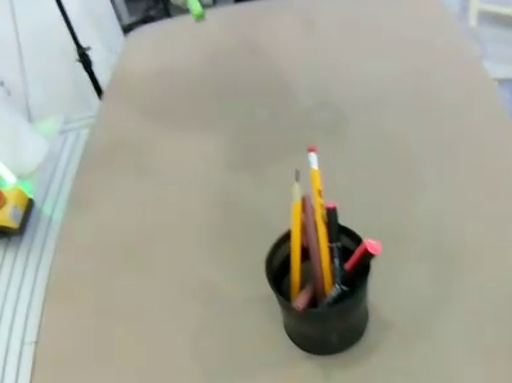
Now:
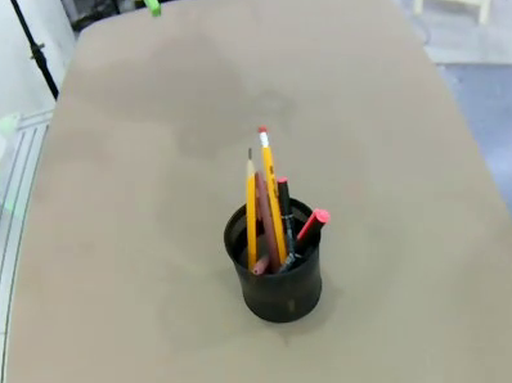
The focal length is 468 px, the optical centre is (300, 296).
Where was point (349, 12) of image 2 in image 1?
[403, 23]
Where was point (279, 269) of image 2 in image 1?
[324, 301]
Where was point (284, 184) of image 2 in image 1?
[333, 210]
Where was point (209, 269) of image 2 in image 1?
[249, 293]
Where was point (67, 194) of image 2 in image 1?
[104, 205]
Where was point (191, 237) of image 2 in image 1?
[231, 257]
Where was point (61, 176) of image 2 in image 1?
[99, 185]
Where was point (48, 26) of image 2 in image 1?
[96, 28]
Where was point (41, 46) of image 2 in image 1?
[87, 49]
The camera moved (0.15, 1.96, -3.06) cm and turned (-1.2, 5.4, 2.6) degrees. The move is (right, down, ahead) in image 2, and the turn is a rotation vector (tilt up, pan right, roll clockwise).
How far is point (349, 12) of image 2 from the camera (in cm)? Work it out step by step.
Match in image 1: (403, 23)
Lens distortion: too large to triangulate
Depth: about 71.6 cm
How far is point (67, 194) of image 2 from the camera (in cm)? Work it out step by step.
Match in image 1: (104, 205)
Lens distortion: too large to triangulate
Depth: about 55.8 cm
